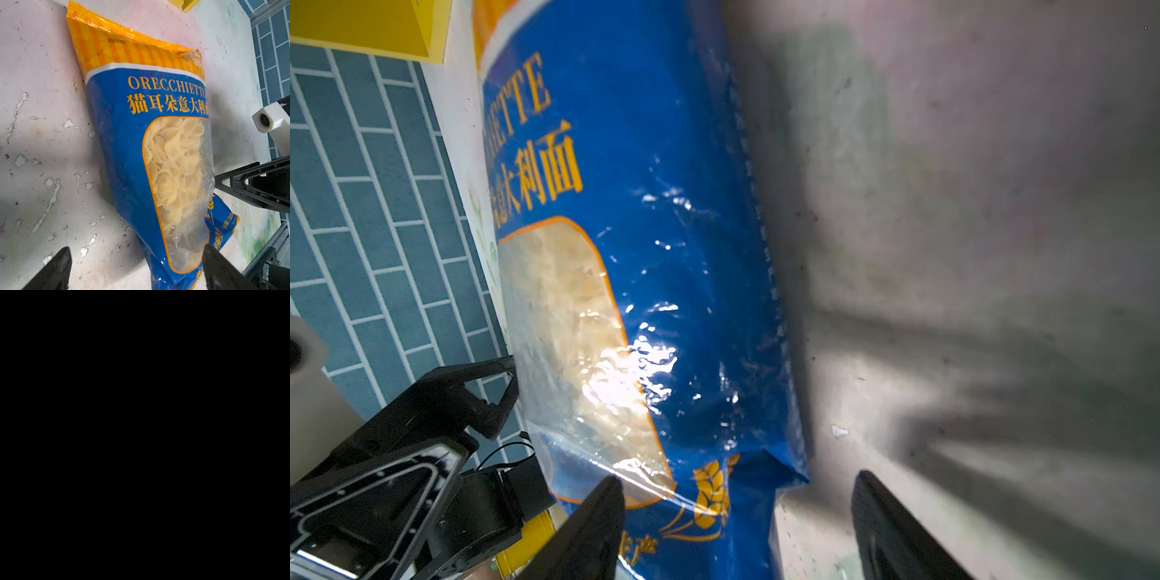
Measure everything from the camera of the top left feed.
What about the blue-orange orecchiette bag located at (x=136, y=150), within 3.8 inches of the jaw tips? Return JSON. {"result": true}
